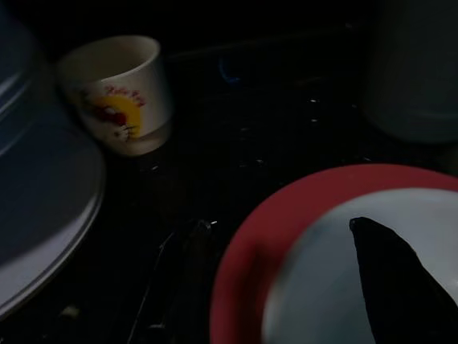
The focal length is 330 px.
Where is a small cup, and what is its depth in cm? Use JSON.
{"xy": [119, 92], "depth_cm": 25.2}
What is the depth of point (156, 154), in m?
0.305
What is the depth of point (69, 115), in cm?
29.0
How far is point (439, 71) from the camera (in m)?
0.240
